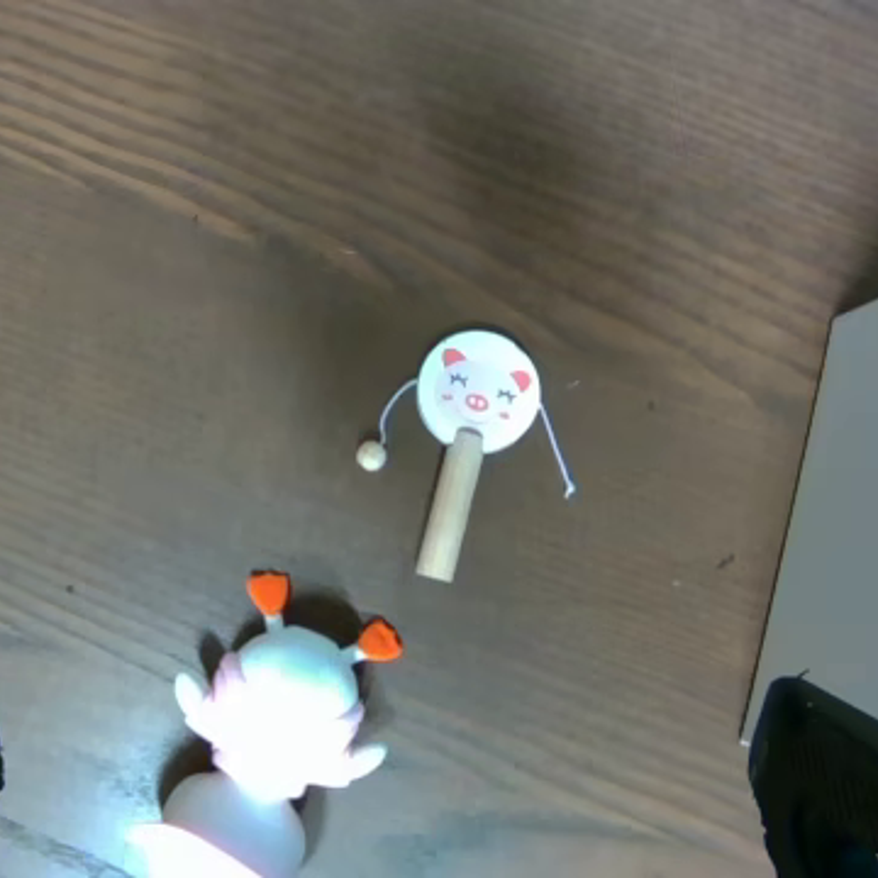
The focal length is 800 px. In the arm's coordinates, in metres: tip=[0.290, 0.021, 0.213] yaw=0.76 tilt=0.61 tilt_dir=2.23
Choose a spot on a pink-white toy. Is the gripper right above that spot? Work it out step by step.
Pink-white toy: at (279, 708)
Spot straight below the gripper: (320, 611)
Offset right in the image ≈ -0.014 m
Offset up in the image ≈ -0.029 m
Image right, in the arm's axes = (cos(yaw), sin(yaw)) = (cos(0.76), sin(0.76)) = (0.725, 0.689)
Image up, in the arm's axes = (-sin(yaw), cos(yaw)) = (-0.689, 0.725)
Move = offset right · image right + offset up · image up = -0.014 · (0.725, 0.689) + (-0.029) · (-0.689, 0.725) = (0.010, -0.031) m
Target = tip + move = (0.290, 0.021) + (0.010, -0.031) = (0.300, -0.010) m
Distance to move = √(0.010² + (-0.031)²) = 0.033 m
Lined up (within 0.02 m)? 0.033 ≥ 0.02, so no
